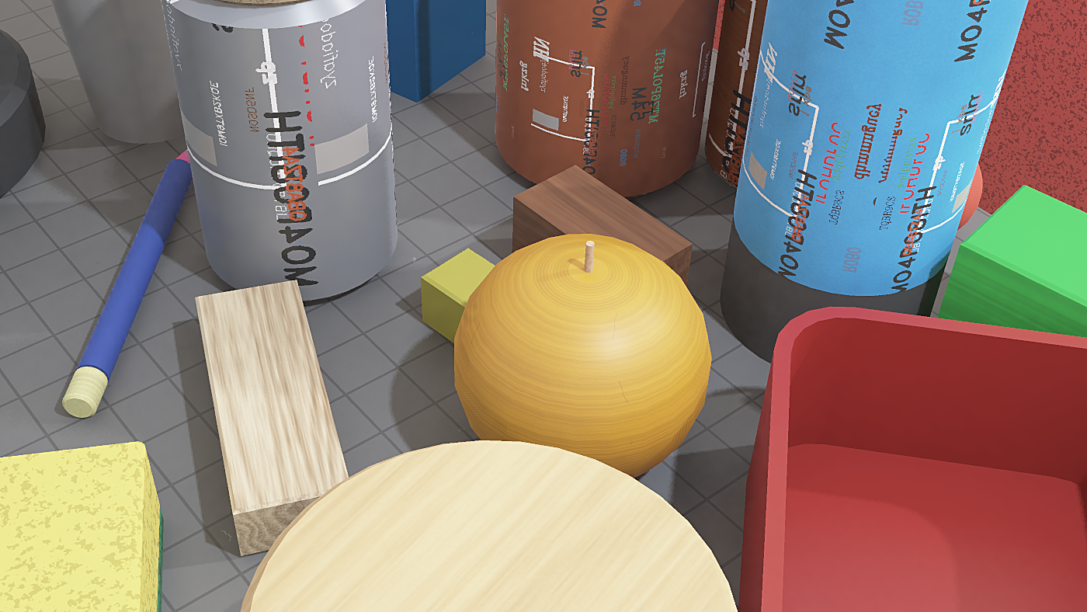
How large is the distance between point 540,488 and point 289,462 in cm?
18.8

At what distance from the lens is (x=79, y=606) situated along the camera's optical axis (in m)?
0.342

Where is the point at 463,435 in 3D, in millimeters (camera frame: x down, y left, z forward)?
(43, 27, 440)

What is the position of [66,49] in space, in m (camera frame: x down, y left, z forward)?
(-0.118, 0.220, 0.610)

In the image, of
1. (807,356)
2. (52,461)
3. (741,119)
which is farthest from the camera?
(741,119)

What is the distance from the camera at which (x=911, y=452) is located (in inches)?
17.10

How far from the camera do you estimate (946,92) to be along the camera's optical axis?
0.387m

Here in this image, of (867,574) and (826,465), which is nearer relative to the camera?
(867,574)

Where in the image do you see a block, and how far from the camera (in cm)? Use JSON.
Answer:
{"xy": [269, 408], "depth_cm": 41.6}

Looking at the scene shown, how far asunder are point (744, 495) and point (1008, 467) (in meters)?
0.088

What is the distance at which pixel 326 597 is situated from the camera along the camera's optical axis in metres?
0.211

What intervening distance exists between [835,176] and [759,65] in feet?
0.147

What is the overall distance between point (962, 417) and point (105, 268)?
1.022ft

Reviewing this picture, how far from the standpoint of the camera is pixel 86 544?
35.7 cm

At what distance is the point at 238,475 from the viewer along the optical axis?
15.58 inches

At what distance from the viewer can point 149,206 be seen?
1.676ft

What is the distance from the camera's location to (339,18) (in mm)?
412

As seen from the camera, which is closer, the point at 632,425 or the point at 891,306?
the point at 632,425
